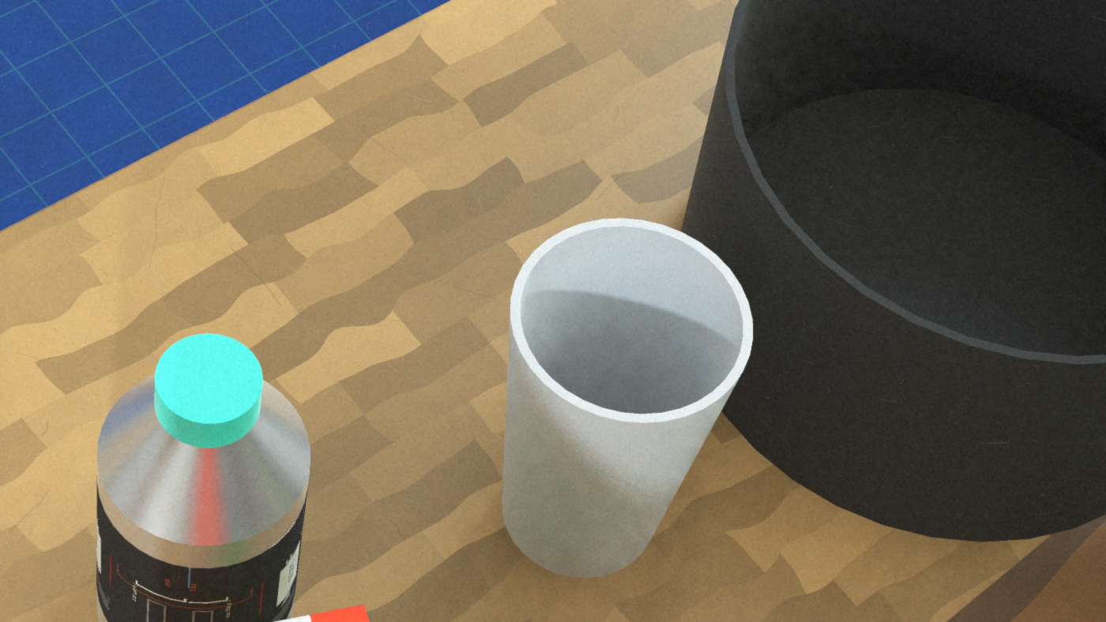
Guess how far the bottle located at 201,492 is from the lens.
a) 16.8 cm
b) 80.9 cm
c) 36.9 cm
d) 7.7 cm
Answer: b
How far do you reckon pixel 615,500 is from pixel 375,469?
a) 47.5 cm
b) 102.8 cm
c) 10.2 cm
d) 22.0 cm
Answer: c
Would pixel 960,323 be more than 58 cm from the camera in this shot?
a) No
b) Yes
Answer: b
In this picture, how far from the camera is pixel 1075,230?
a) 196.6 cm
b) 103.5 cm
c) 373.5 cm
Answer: b
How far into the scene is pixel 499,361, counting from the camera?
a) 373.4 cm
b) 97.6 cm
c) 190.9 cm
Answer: b
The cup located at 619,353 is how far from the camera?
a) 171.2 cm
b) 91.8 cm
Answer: b
